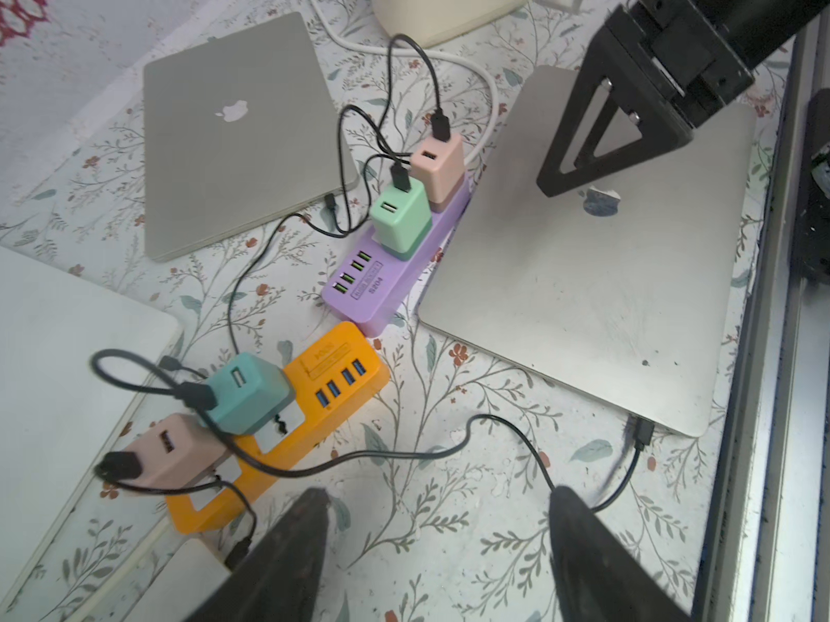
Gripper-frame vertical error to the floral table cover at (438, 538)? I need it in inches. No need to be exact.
Down by 5 inches.
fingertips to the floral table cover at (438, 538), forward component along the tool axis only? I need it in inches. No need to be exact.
Roughly 3 inches.
